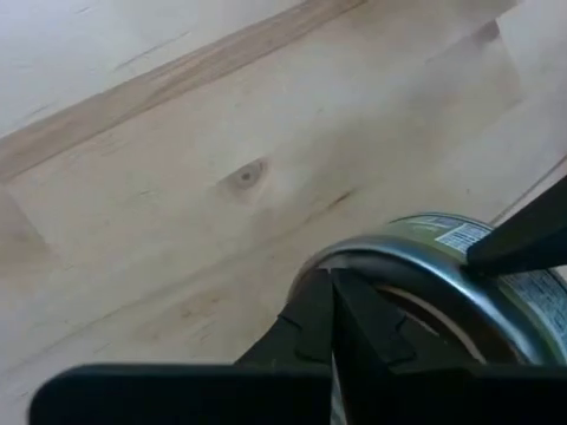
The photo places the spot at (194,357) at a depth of 0.13 meters.
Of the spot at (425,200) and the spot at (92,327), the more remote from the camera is the spot at (425,200).
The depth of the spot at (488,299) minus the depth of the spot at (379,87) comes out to -0.08 meters.
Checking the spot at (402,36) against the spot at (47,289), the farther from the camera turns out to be the spot at (402,36).
